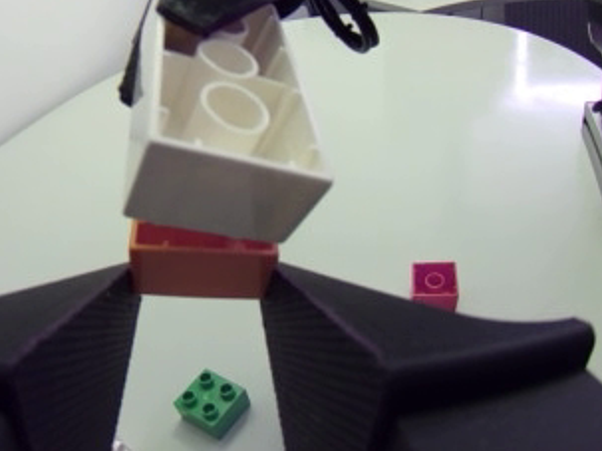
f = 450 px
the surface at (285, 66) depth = 0.10 metres
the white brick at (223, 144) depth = 0.07 metres
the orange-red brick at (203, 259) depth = 0.10 metres
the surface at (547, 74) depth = 0.56 metres
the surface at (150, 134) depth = 0.06 metres
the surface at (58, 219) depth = 0.45 metres
